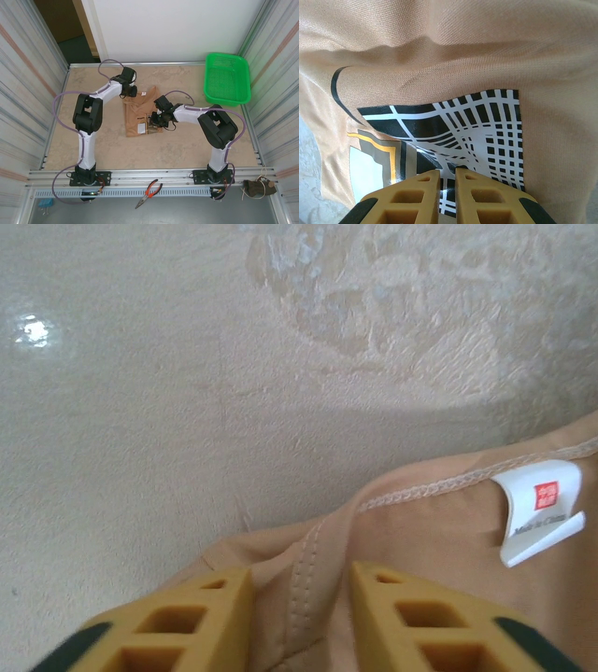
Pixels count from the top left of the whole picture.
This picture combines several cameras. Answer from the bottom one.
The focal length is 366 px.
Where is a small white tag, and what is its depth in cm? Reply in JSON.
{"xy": [537, 514], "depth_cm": 10.5}
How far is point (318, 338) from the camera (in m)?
0.138
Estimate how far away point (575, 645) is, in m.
0.114
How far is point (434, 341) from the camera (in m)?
0.138
